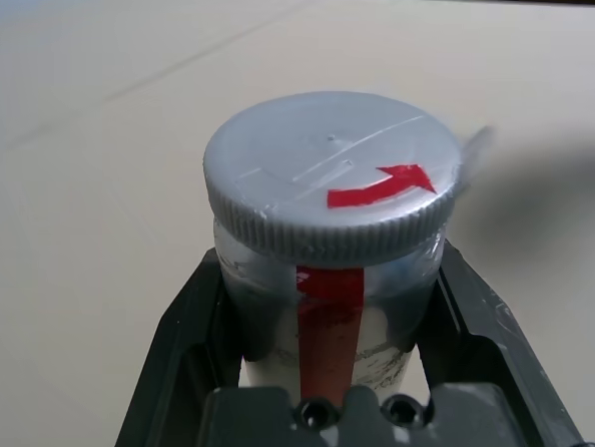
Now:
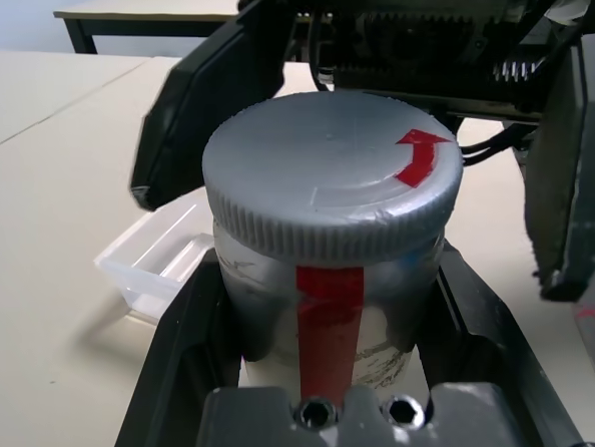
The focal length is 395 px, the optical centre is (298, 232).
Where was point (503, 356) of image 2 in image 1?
on the gripper
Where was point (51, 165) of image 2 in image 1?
[258, 71]
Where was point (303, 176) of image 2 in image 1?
moved
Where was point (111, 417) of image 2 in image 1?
hidden
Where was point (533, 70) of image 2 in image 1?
out of view
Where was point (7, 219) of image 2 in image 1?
[225, 106]
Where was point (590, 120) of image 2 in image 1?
out of view
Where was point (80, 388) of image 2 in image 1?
hidden
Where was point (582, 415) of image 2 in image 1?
out of view
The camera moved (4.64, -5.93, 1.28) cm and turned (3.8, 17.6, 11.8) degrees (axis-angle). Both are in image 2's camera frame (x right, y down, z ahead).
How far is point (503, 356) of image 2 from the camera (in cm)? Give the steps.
In image 1: it moves with the camera, so can't triangulate
Depth ≈ 7.4 cm
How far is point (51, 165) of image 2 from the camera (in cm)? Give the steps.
In image 1: (258, 71)
Lens distortion: small
With the camera's turn undone = (258, 71) rotated by (-3.8, -17.6, -11.8) degrees = (98, 112)
Shift in y = 112 - 165 = -53 px
Pixels from centre = 112 - 232 = -120 px
Depth = (focal length × move down - pixels from centre × move ahead) / shift = (395 × (-5.93) - (-120) × 1.28) / (-53) = (-2342.35 - (-153.6)) / (-53) = -2188.75 / (-53) = 41.3 cm
